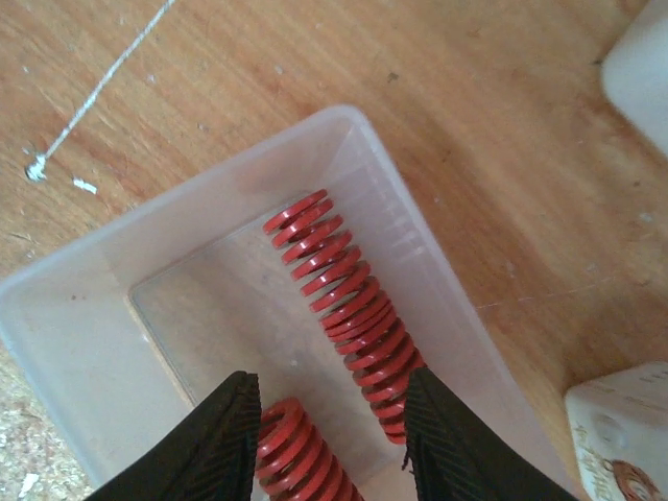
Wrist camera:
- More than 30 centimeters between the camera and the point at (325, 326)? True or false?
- false
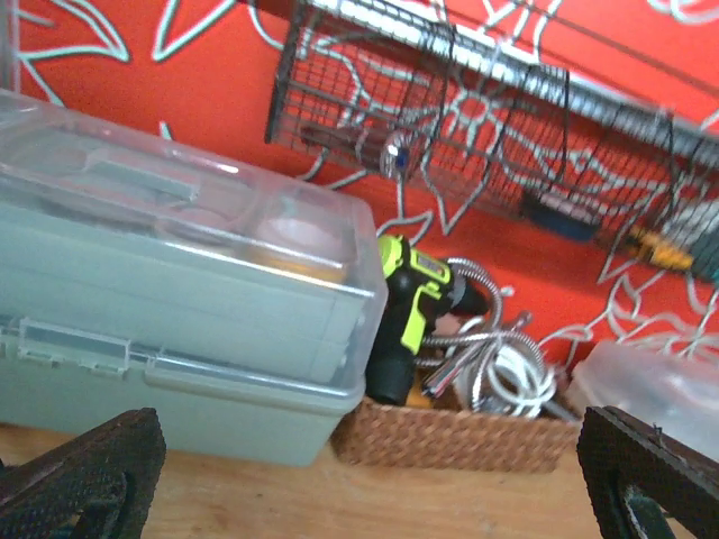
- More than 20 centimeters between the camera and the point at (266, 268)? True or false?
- true
